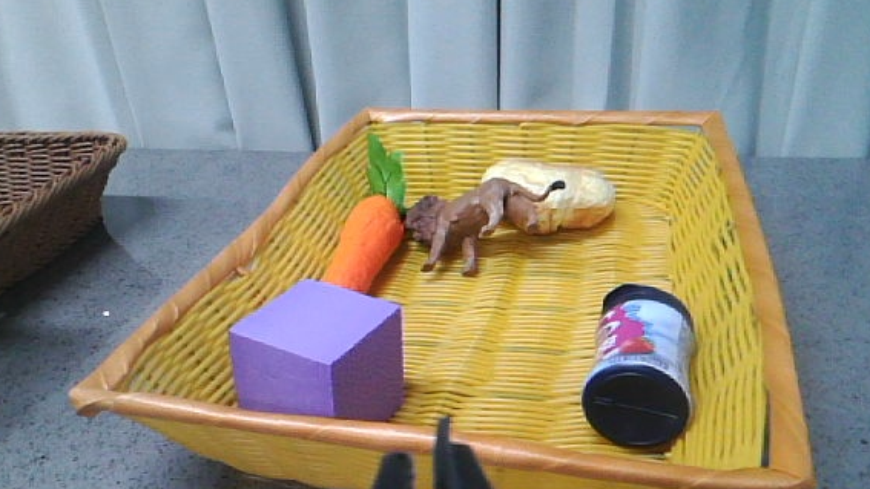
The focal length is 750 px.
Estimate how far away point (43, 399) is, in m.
0.435
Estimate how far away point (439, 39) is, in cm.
70.1
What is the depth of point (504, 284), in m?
0.506
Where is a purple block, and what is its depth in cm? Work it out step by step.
Location: (316, 353)
Endpoints: (231, 341), (402, 354)
Size in pixels = sqrt((402 - 231)^2 + (354 - 341)^2) = 171 px
Actual size ≈ 8.3 cm
Depth = focal length * actual size / size in pixels = 750 * 8.3 / 171 = 36.4 cm
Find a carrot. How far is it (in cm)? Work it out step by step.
Location: (370, 235)
Endpoints: (353, 208), (402, 225)
Size in pixels = sqrt((402 - 353)^2 + (225 - 208)^2) = 52 px
Actual size ≈ 3.6 cm
Depth = focal length * actual size / size in pixels = 750 * 3.6 / 52 = 51.9 cm
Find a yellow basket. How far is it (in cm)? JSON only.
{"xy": [497, 341], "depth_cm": 44.7}
